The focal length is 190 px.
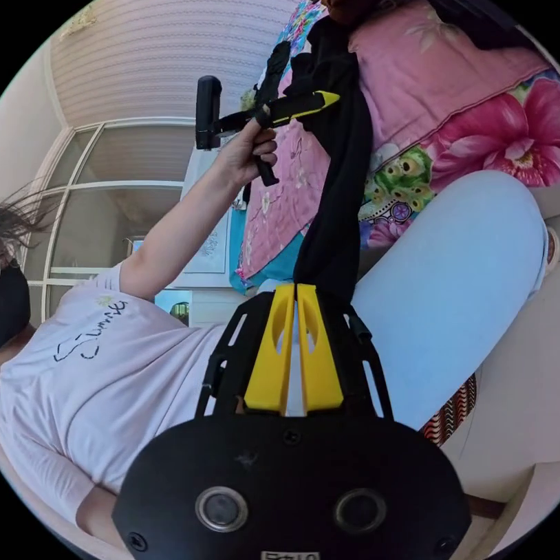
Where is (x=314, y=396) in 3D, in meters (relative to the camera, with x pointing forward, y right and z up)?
(0.059, 0.011, -0.040)

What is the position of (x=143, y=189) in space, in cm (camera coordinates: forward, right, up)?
(139.3, -122.2, 80.3)

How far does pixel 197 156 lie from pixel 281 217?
154.0 centimetres

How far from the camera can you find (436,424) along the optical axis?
0.25 metres

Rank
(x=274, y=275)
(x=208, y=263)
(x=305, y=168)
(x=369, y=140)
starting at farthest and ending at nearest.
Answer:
(x=208, y=263) > (x=274, y=275) > (x=305, y=168) > (x=369, y=140)

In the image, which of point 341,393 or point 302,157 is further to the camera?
point 302,157

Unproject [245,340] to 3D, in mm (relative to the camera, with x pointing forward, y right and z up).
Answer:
(81, -15, -26)

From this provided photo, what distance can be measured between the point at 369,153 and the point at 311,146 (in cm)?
19.8

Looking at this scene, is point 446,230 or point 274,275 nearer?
point 446,230

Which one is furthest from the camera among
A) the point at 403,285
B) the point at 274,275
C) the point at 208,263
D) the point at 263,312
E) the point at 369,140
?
the point at 208,263

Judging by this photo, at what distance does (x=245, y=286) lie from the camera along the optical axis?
1129mm

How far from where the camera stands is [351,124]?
195 millimetres

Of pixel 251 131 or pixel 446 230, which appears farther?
pixel 251 131

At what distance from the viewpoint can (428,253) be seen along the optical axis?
0.436ft

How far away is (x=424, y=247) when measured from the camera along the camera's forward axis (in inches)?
5.43

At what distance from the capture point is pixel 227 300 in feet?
4.87

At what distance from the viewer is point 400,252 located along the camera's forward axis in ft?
0.54

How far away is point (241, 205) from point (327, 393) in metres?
1.06

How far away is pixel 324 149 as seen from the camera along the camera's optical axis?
29.5 centimetres

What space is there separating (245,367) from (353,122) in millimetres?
288

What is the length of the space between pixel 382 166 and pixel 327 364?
0.25 meters

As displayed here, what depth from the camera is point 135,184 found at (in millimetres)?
1316

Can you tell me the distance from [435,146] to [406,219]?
11.1 cm
